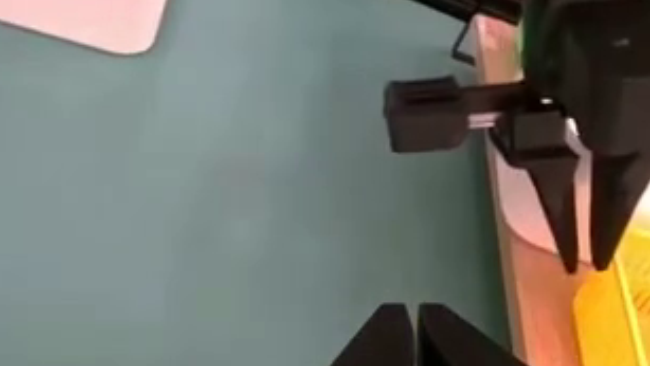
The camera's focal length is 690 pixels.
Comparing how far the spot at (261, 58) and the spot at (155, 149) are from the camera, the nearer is the spot at (155, 149).
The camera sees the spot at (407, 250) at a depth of 0.423 metres.
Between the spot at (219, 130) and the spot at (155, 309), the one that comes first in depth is the spot at (155, 309).
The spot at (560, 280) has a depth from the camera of 0.387 metres.
